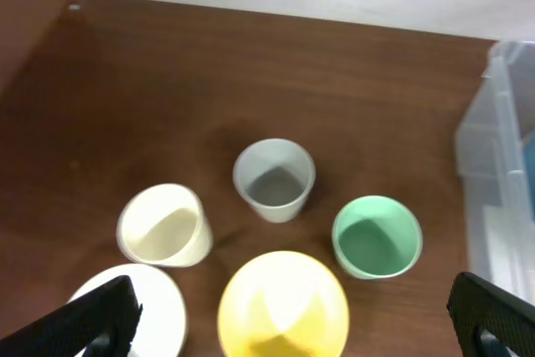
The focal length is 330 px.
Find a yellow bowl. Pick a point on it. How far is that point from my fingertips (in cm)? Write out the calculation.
Where the fingertips would meet: at (293, 292), depth ≈ 9.5 cm
Yellow bowl: at (283, 304), depth ≈ 35.1 cm
Ahead = object depth - fingertip depth = 35.1 - 9.5 = 25.6 cm
Right of the fingertips ≈ -1.4 cm
Down from the fingertips ≈ 10.4 cm
Total distance = √(ahead² + right² + down²) = √(25.6² + (-1.4)² + 10.4²) = 27.7 cm
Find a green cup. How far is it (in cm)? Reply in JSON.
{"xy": [375, 227], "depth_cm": 37.1}
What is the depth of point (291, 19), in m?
0.544
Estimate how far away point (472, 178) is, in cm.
39.0
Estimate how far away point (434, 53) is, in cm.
50.5
